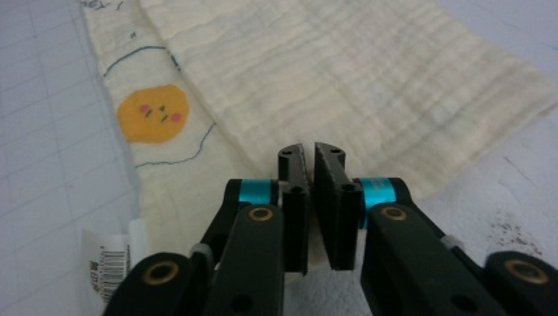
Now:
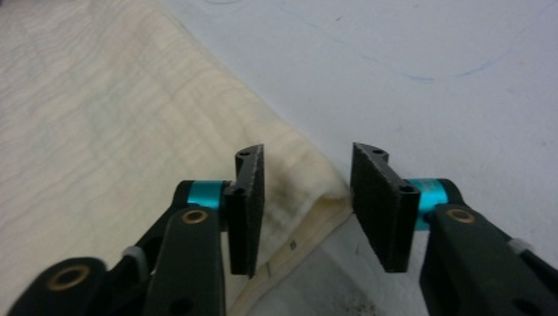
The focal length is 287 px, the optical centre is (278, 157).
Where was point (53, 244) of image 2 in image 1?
[195, 129]
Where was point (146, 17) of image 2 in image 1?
out of view
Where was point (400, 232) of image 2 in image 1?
on the gripper
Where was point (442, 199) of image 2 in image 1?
on the gripper
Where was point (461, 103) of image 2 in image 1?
out of view
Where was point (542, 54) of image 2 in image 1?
out of view
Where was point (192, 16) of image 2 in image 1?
out of view
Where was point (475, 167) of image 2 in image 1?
out of view
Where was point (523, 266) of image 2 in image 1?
on the gripper
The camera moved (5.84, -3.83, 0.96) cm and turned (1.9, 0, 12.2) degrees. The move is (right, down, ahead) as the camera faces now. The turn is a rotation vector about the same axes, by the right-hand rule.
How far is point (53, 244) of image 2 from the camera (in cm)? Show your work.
Same point in image 1: (195, 129)
Lens distortion: small
With the camera's turn undone = (195, 129) rotated by (-1.9, 0, -12.2) degrees = (192, 157)
Shift in x = 192 - 53 = 139 px
Pixels from centre = 192 - 278 = -86 px
Depth = (focal length * move right - pixels from centre * move ahead) / shift = (287 * 5.84 - (-86) * 0.96) / 139 = (1676.08 - (-82.56)) / 139 = 1758.64 / 139 = 12.7 cm
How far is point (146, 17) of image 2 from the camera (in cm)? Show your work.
Same point in image 1: out of view, so can't triangulate
Depth ≈ 19.3 cm
